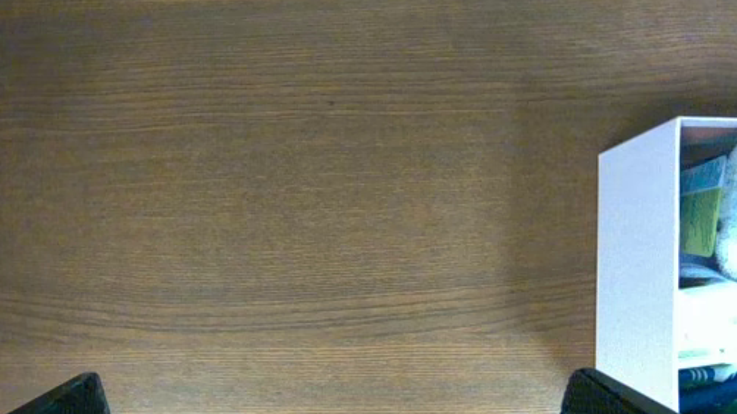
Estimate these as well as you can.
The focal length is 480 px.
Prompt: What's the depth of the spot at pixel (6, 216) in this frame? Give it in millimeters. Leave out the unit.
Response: 370

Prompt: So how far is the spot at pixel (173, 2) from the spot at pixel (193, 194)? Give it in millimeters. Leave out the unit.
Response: 164

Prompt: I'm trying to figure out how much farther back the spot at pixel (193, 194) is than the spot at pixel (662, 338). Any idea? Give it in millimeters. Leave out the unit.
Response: 96

